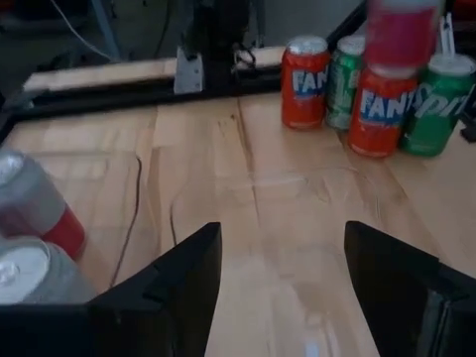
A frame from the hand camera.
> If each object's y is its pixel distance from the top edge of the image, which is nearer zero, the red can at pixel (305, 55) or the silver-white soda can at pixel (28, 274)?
The red can.
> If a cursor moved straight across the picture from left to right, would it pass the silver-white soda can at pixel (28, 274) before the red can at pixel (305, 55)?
Yes.
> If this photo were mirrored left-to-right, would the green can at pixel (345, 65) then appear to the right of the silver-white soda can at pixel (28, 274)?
No.
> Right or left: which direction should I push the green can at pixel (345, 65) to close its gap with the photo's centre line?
Left.
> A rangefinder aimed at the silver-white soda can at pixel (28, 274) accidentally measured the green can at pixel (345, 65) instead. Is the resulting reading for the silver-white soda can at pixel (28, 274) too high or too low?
Too high.
